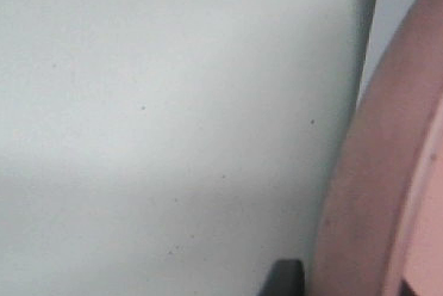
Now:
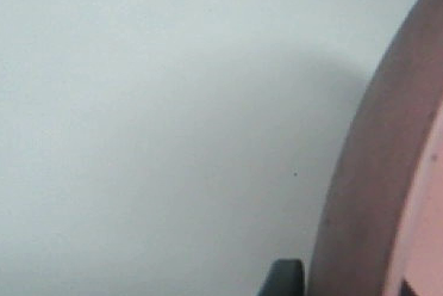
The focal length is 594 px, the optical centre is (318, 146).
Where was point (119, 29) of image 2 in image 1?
out of view
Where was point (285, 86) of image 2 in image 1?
out of view
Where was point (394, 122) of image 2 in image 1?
moved
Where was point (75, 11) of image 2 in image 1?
out of view
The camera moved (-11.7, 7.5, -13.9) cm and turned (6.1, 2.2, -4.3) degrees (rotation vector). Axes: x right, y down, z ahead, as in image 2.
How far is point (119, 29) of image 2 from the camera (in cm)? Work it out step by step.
Match in image 1: out of view, so can't triangulate
Depth by eye ≈ 21.1 cm
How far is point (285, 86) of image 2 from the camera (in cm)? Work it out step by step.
Match in image 1: out of view, so can't triangulate
Depth by eye ≈ 26.5 cm
